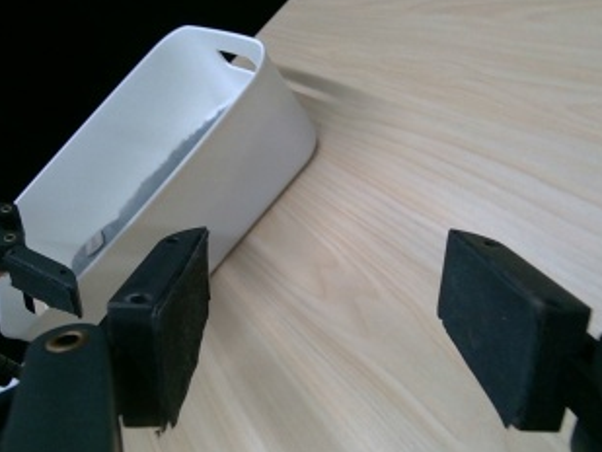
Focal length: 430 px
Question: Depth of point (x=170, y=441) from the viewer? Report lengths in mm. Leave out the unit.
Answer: 282

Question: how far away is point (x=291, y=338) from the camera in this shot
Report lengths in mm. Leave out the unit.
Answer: 277

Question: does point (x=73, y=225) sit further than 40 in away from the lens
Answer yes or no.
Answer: no

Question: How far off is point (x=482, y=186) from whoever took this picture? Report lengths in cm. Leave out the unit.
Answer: 26.3

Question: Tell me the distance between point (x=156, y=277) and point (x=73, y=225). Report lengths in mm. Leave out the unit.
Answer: 414

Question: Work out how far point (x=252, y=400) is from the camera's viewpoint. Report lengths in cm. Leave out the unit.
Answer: 26.8

